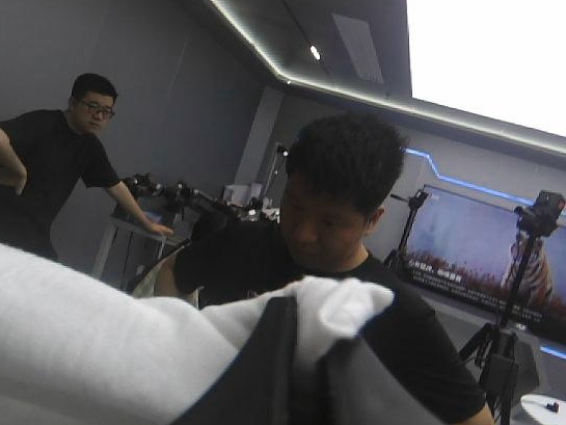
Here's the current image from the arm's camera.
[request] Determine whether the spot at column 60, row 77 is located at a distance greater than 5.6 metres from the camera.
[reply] no
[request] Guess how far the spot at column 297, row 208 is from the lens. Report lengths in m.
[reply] approximately 0.78 metres
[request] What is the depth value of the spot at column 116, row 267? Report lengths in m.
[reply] approximately 3.52 metres
